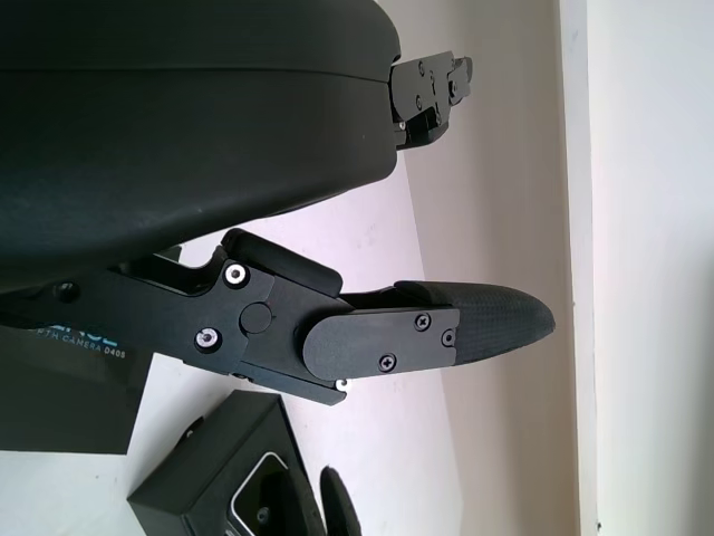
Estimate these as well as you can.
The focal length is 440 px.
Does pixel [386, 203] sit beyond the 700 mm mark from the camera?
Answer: Nope.
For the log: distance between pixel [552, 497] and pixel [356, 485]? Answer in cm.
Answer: 41.3 cm.
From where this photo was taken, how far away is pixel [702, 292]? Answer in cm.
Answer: 46.8 cm.
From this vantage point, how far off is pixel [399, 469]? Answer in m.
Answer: 0.438 m.
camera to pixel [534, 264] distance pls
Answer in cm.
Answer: 48.6 cm.
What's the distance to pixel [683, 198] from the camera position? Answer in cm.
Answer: 43.7 cm.
